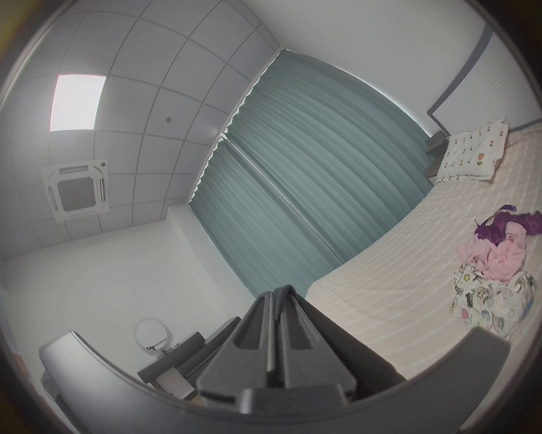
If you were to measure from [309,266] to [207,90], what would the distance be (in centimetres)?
266.5

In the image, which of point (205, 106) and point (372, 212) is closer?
point (372, 212)

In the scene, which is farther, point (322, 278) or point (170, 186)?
point (170, 186)

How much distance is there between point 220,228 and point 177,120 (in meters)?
1.813

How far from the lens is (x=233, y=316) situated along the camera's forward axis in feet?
6.870

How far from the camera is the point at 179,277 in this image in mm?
2170

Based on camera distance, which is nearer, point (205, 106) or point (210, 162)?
point (205, 106)

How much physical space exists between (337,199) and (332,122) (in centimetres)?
88.1

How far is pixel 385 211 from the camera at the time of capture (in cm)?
130.2

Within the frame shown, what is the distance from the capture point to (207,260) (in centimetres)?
237.5

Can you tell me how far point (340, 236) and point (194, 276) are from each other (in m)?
2.454

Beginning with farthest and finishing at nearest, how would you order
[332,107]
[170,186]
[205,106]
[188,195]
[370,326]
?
[188,195] → [170,186] → [205,106] → [332,107] → [370,326]

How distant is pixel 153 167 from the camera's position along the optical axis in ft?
5.698

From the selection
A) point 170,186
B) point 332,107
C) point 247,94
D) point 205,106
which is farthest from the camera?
point 170,186

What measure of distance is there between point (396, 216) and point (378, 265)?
2.730 feet

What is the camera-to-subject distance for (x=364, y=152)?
1305mm

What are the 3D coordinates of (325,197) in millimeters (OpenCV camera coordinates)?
(630, -228, 1599)

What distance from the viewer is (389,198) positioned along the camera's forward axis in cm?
126.4

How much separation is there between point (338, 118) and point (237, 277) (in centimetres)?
282.5

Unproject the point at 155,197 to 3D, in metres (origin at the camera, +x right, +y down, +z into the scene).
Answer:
(-2.029, -0.348, 2.150)

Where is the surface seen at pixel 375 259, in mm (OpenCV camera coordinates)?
(758, 302, 900)

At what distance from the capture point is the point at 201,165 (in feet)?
8.005

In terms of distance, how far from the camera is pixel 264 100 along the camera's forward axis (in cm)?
171.9
